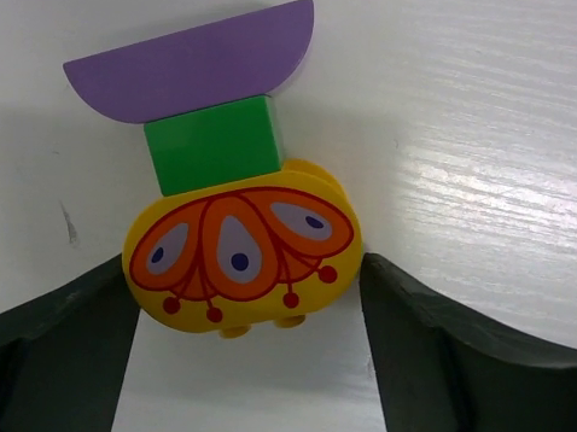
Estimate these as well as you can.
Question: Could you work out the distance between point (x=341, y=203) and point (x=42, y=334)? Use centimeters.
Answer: approx 7.3 centimeters

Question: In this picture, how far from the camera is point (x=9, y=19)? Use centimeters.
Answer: Roughly 14.3 centimeters from the viewpoint.

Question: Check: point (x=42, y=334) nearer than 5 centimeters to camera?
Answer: no

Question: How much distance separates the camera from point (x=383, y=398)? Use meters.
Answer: Looks like 0.125 meters.

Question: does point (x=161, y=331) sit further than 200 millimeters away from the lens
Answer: no

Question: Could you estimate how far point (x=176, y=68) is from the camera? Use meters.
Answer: It's about 0.116 meters away.

